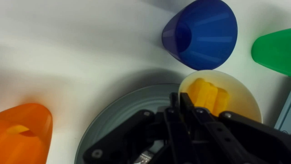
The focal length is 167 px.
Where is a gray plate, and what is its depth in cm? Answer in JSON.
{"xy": [99, 129], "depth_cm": 23.7}
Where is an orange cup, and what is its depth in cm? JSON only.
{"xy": [34, 142], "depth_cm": 21.9}
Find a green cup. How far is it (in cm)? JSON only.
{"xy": [274, 52], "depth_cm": 25.1}
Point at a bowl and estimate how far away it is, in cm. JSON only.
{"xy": [245, 98], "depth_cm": 17.8}
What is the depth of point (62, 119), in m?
0.247
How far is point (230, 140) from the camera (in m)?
0.088
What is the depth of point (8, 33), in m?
0.205
